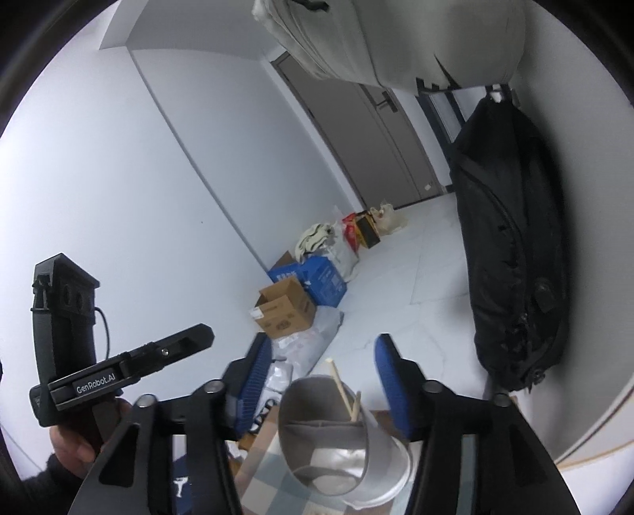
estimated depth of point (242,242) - 1.33 m
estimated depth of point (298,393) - 0.24 m
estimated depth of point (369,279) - 1.51 m
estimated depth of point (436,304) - 1.02 m
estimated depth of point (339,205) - 2.27 m
